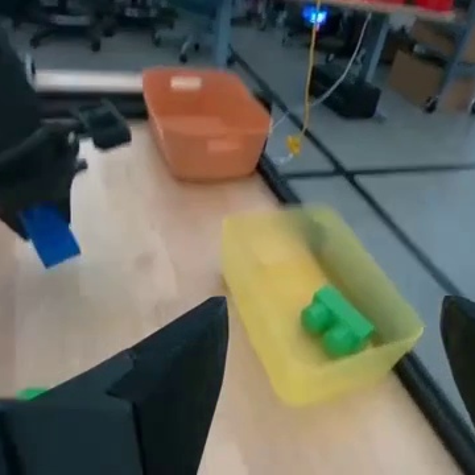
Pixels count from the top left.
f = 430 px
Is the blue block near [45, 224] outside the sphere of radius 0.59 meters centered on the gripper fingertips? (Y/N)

N

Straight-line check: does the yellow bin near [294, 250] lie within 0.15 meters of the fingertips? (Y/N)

N

